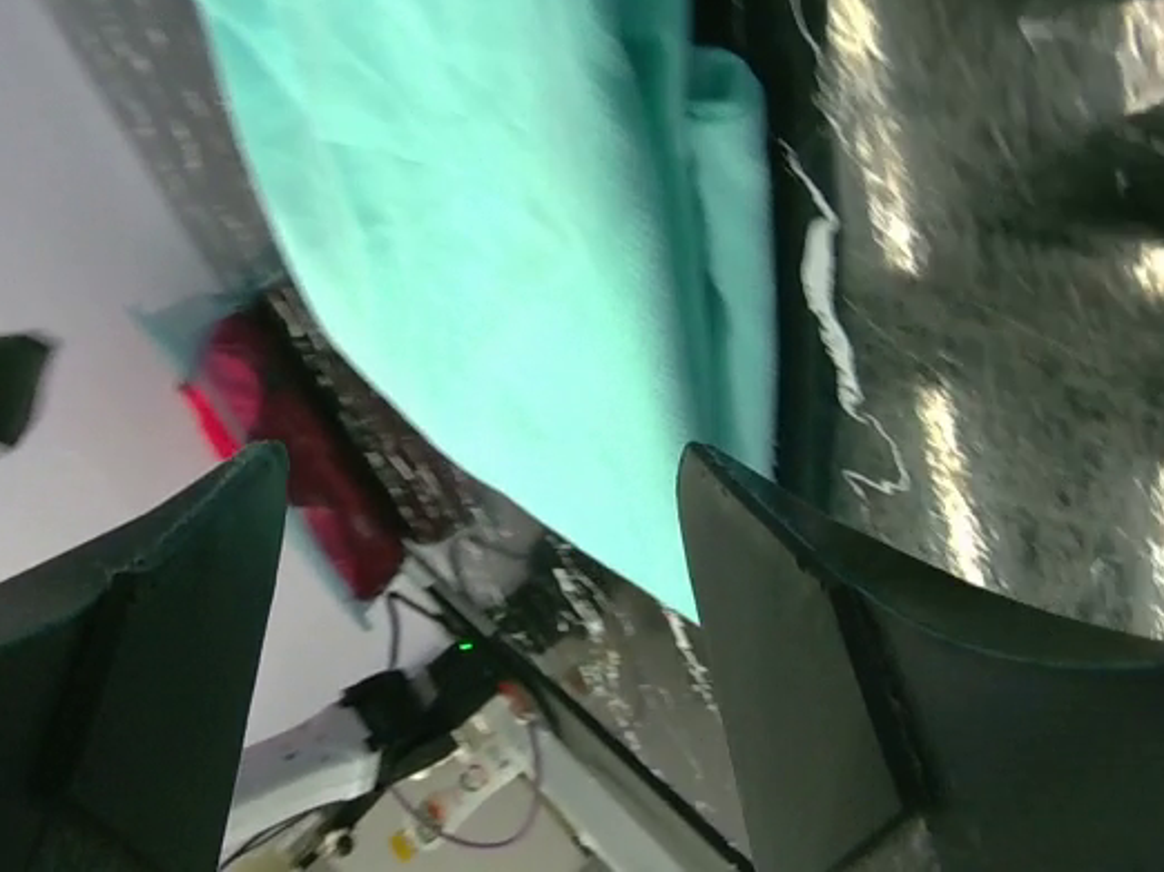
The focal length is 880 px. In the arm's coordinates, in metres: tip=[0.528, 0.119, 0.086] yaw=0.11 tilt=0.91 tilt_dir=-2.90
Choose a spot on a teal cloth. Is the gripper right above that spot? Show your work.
Teal cloth: pixel (513, 181)
Spot straight below the gripper: (700, 303)
Gap right in the picture ≈ -0.048 m
Gap up in the picture ≈ -0.001 m
Picture right, in the arm's axes = (cos(yaw), sin(yaw)) = (cos(0.11), sin(0.11)) = (0.994, 0.110)
Picture up, in the arm's axes = (-sin(yaw), cos(yaw)) = (-0.110, 0.994)
Move = gap right * picture right + gap up * picture up = -0.048 * (0.994, 0.110) + (-0.001) * (-0.110, 0.994) = (-0.048, -0.006) m
Target = tip + move = (0.528, 0.119) + (-0.048, -0.006) = (0.480, 0.113) m
Length of the move = sqrt((-0.048)^2 + (-0.006)^2) = 0.048 m
Lined up (within 0.02 m)? 0.048 >= 0.02, so no
